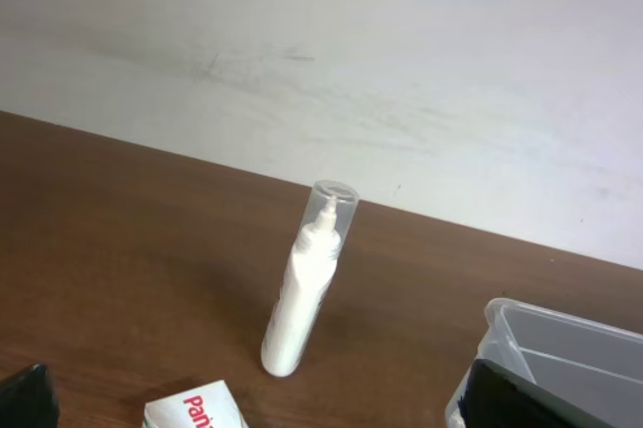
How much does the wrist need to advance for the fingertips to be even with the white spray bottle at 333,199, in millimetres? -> 169
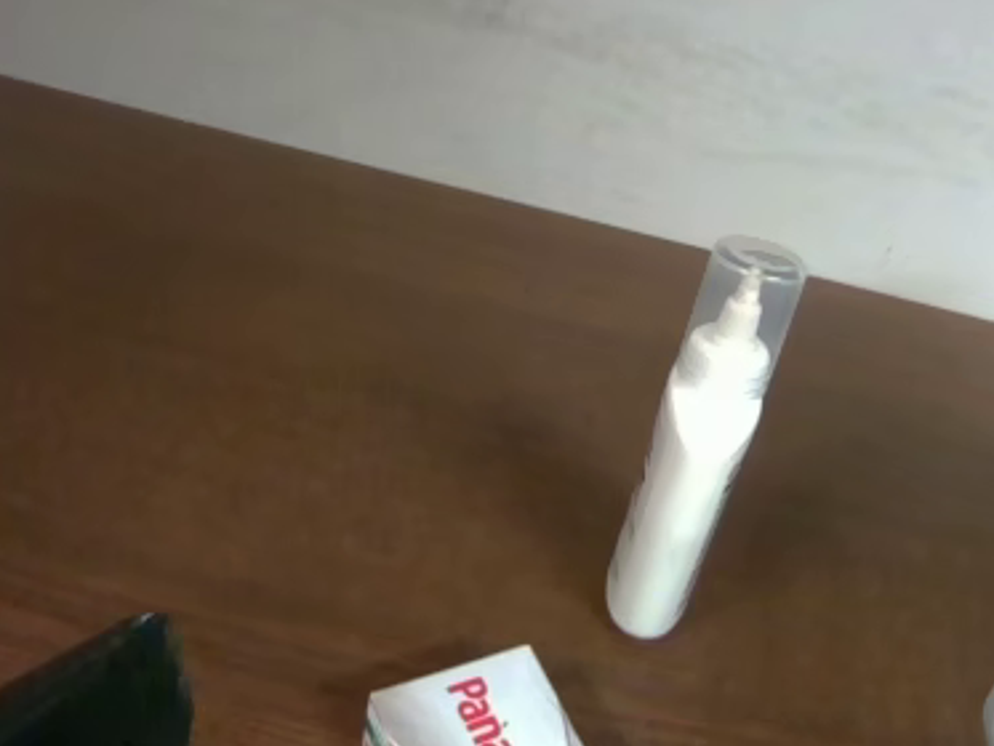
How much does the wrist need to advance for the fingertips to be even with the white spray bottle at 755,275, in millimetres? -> 168
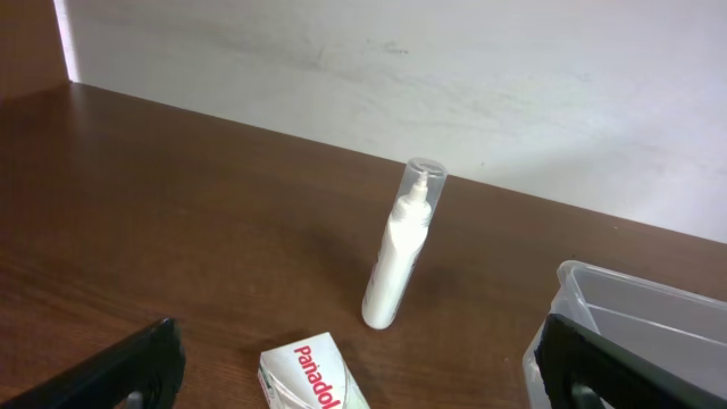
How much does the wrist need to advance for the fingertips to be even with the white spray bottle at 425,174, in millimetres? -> 169
